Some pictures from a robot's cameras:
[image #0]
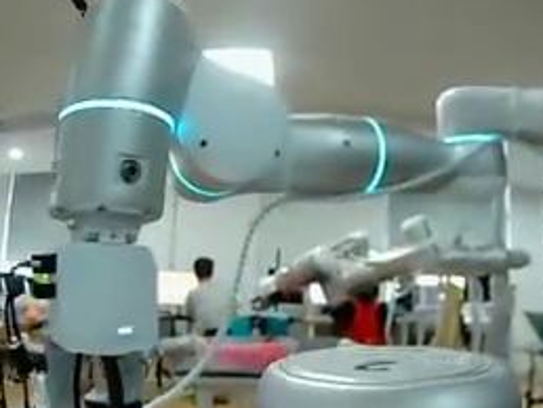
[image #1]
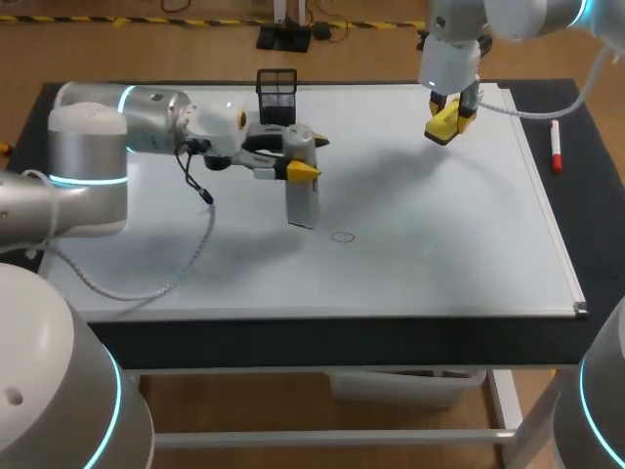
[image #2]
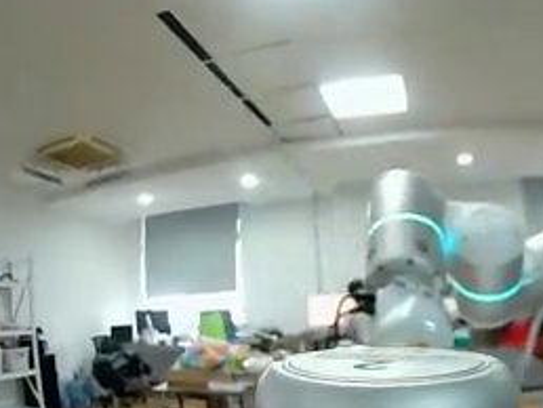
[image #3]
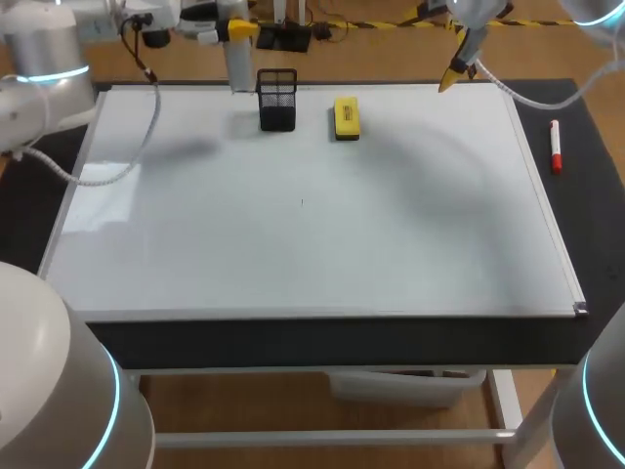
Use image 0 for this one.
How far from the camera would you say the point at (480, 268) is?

1.75 m

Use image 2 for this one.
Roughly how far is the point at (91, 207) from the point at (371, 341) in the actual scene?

5.51 m

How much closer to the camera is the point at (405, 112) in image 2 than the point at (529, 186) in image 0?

0.99 m

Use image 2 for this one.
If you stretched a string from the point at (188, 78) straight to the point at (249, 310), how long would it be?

3.00 m

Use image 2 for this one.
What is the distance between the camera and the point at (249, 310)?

5.13 m

